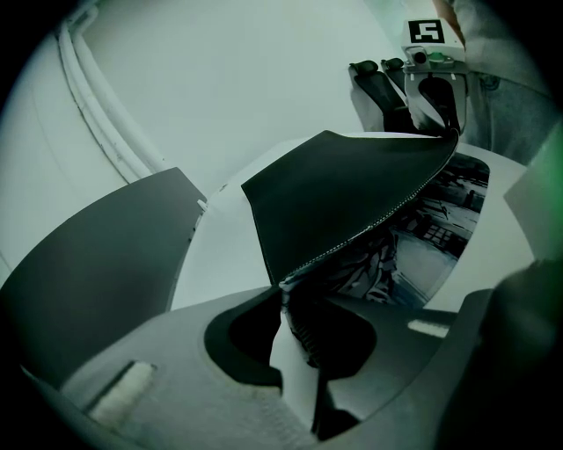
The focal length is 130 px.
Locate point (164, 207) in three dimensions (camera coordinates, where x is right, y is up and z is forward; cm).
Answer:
(-37.4, 4.6, 33.3)

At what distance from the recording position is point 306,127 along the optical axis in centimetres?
92.3

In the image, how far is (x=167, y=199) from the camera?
0.368 m

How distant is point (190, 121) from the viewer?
627 millimetres

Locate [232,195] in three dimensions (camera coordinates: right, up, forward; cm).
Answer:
(-19.9, 10.6, 49.7)

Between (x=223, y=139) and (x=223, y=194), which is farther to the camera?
(x=223, y=139)

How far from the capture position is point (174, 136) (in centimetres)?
62.6

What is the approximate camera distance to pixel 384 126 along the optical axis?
2.843 ft

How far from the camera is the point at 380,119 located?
1.122 m

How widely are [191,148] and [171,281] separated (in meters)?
0.854

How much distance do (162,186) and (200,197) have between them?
0.239m

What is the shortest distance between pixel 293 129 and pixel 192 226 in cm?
96.1

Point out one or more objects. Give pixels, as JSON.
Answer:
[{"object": "mat", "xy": [344, 193]}, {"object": "printed underside", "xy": [413, 229]}]

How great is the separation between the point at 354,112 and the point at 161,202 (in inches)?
64.43

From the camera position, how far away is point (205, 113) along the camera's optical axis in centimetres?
64.2

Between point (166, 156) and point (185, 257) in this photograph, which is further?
point (166, 156)

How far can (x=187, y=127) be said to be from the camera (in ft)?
2.091
